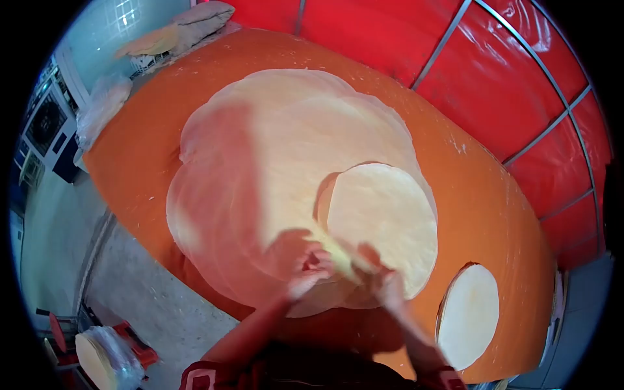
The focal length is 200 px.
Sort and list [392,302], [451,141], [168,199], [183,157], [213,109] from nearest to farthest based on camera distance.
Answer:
1. [392,302]
2. [168,199]
3. [183,157]
4. [213,109]
5. [451,141]

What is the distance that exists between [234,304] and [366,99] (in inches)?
32.04

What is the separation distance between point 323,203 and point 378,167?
203mm

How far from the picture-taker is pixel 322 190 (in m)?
0.504

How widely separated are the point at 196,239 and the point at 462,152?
1.120 metres

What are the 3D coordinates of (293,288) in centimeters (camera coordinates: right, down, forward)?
(-3.4, 12.6, 30.2)

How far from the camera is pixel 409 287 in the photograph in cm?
46.5

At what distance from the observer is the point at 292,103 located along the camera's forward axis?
0.599 meters

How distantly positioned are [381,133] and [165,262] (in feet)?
2.509

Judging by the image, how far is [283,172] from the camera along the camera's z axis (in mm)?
509

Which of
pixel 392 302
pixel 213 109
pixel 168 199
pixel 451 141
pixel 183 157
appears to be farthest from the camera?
pixel 451 141

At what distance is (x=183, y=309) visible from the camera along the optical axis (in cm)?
103.3

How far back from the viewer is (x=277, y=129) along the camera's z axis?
0.547 m

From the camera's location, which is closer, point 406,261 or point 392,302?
point 392,302

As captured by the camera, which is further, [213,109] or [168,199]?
[213,109]

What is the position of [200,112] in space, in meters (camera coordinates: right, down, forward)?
(-0.378, -0.323, 0.523)

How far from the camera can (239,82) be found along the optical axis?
607 mm

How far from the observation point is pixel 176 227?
398 mm

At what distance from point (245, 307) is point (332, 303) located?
19.6 cm

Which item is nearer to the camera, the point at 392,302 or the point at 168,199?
the point at 392,302

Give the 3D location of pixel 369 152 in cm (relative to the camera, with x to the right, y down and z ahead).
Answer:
(17.2, -18.3, 59.9)

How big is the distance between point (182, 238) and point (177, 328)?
1.265m

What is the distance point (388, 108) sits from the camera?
70.5 centimetres
